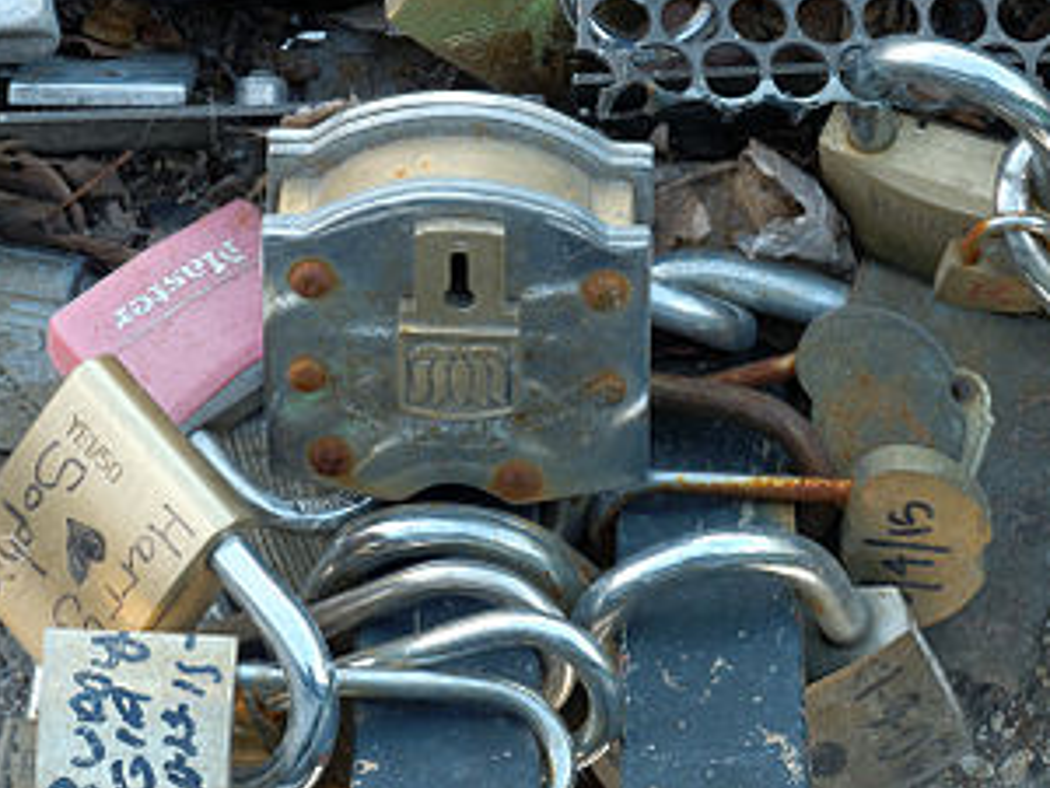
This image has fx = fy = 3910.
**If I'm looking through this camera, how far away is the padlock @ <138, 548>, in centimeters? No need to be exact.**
88 cm

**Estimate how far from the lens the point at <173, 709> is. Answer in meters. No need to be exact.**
0.86 m

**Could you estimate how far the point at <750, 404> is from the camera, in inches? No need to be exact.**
37 in

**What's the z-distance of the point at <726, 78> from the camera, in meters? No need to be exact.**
1.01 m

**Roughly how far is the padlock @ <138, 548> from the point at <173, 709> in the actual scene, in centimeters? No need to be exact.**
5 cm

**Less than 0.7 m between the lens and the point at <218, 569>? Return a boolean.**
False

